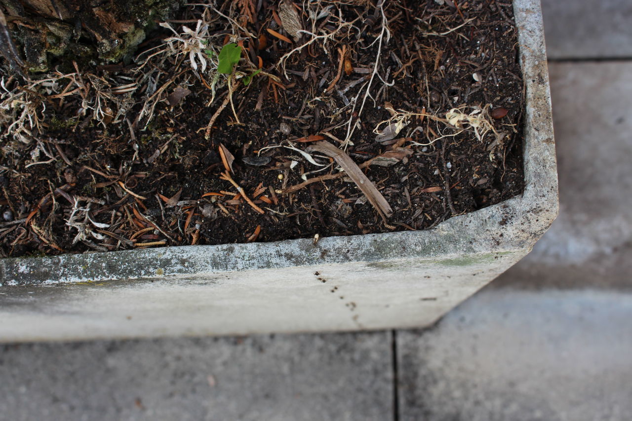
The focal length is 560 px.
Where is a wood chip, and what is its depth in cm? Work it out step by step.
Position in the image: (355, 176)
Edge pixels: (321, 140), (392, 214)
Size in the image = √((392 - 321)² + (214 - 140)²) = 103 px
Actual size ≈ 8.0 cm
Depth = focal length · actual size / size in the image = 560 · 8.0 / 103 = 43.5 cm
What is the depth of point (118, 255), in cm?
43.5
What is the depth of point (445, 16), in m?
0.45
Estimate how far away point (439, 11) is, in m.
0.46
